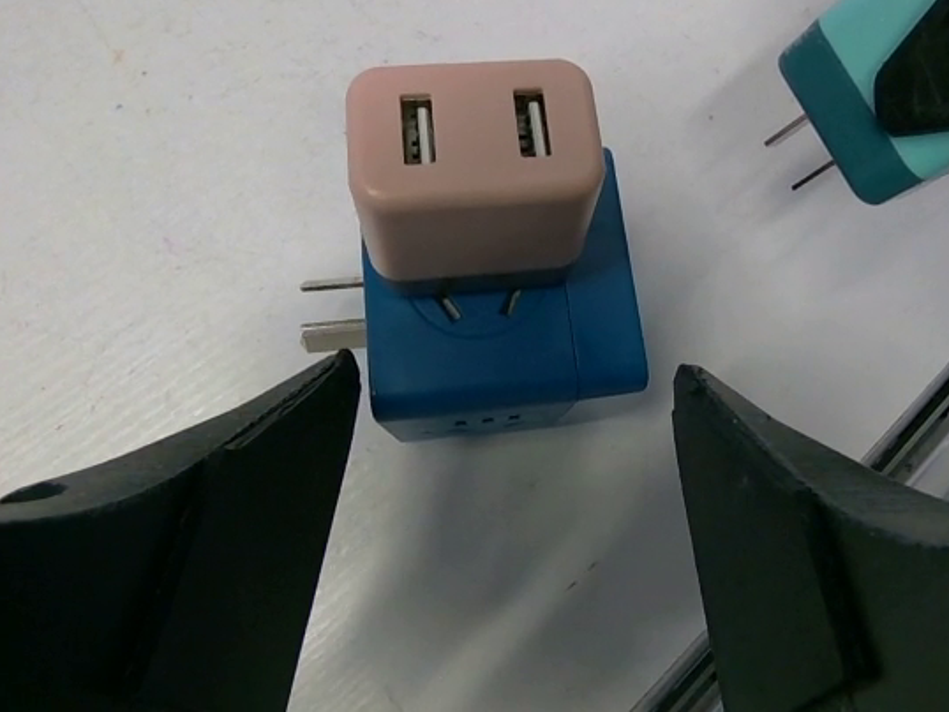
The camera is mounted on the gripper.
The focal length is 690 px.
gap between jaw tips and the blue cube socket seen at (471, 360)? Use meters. 0.012 meters
